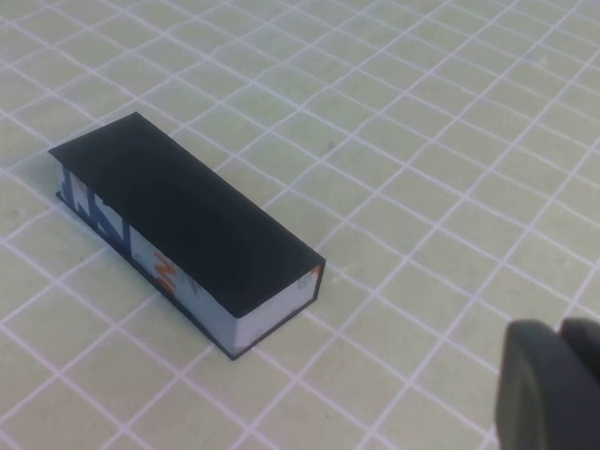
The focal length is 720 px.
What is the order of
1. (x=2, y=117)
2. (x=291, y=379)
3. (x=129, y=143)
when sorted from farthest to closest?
(x=2, y=117) > (x=129, y=143) > (x=291, y=379)

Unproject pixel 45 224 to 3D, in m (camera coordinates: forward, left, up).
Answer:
(0.455, 0.160, 0.000)

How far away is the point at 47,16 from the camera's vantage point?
64.2 cm

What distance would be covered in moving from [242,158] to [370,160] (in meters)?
0.10

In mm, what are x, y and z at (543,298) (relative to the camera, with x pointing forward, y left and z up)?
(458, -153, -46)

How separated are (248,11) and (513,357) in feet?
2.01

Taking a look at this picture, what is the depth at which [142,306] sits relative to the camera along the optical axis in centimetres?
41.4

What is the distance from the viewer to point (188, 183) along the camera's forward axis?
43.6 cm

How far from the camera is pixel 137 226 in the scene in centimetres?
40.5

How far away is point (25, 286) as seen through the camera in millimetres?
418

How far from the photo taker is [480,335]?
1.418ft

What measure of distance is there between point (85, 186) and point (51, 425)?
0.14m

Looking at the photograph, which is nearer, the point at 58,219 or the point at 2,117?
the point at 58,219

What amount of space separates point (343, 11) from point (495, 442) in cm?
44.8

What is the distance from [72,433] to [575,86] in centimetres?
50.0

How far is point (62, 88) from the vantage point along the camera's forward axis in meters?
0.57

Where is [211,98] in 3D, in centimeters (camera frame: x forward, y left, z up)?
(57.7, 7.1, 10.1)

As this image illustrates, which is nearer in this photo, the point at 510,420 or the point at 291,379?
the point at 510,420

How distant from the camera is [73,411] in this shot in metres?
0.36

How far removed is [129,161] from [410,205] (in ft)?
0.64

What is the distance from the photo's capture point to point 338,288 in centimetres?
44.7

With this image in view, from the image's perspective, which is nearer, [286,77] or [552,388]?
[552,388]

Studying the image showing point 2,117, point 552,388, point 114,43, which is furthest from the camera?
point 114,43
